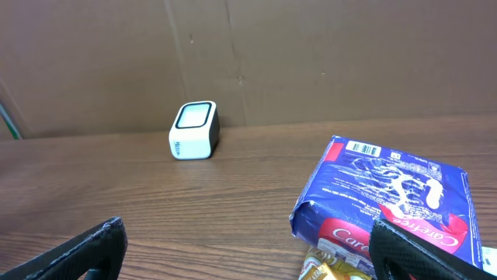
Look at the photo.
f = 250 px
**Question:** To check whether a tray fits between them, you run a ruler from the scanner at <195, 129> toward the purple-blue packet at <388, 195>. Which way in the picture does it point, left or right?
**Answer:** right

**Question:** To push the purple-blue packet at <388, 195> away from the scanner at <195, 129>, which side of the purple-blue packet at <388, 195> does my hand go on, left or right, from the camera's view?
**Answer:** left

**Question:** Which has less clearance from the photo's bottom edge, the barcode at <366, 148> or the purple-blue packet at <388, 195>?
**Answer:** the purple-blue packet

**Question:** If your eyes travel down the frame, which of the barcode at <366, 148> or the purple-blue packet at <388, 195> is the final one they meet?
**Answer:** the purple-blue packet

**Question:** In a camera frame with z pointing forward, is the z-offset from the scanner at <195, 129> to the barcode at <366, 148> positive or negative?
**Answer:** negative

